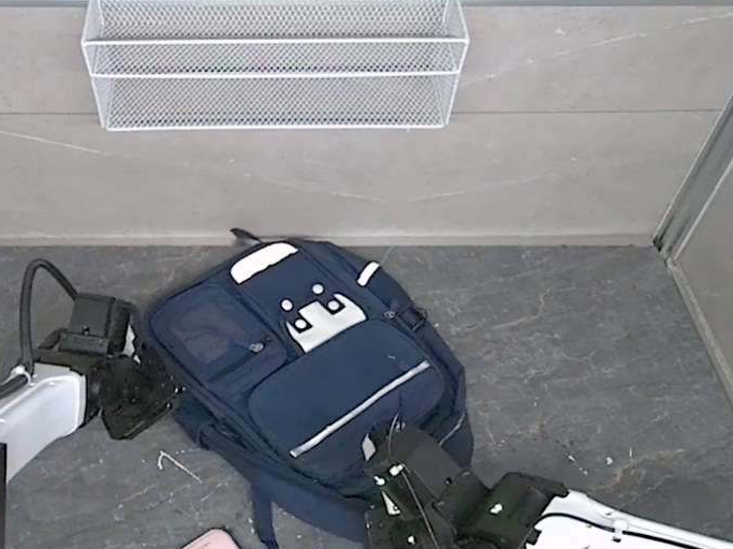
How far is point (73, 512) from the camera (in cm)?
94.5
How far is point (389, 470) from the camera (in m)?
0.669
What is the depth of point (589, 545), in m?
0.550
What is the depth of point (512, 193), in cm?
121.2
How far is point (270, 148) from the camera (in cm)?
113.7
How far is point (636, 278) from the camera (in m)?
1.199
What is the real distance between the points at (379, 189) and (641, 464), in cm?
52.6
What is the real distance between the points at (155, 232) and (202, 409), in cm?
40.4
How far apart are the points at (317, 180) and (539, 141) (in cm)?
32.4
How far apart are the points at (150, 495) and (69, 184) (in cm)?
50.5
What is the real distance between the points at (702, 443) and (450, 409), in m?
0.351
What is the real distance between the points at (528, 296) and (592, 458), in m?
0.274
